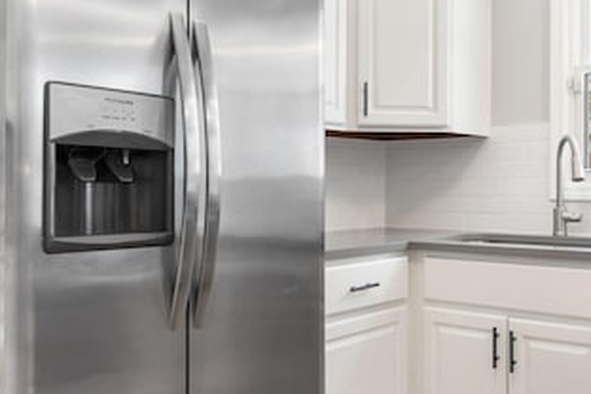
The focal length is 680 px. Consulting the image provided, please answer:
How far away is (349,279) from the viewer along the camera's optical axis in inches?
91.5

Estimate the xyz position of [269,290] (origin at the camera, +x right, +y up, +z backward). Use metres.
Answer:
(-0.06, -0.24, -1.82)

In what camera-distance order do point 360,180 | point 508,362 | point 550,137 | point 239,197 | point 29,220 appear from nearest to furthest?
point 29,220
point 239,197
point 508,362
point 550,137
point 360,180

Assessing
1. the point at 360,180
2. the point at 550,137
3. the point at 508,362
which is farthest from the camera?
the point at 360,180

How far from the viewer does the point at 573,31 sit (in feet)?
9.27

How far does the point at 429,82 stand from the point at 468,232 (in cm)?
72

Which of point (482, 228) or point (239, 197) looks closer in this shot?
point (239, 197)

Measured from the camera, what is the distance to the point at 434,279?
98.6 inches

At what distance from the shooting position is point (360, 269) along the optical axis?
93.4 inches

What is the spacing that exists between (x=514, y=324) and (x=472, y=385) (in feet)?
0.95

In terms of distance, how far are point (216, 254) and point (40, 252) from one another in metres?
0.40

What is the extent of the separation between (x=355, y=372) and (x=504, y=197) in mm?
1140

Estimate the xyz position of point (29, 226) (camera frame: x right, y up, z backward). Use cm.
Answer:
(-49, -5, -140)

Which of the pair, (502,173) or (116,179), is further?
(502,173)

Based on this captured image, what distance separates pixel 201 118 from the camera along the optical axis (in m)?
1.62

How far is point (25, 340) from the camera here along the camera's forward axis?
140cm

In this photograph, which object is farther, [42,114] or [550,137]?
[550,137]

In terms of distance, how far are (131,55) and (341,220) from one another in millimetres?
1853

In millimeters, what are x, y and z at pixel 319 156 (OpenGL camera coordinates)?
(72, 115, -1935)

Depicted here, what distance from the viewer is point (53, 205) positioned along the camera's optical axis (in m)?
1.46

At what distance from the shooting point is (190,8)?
1654 millimetres

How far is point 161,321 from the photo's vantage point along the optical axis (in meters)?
1.61

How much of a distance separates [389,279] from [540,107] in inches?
43.6
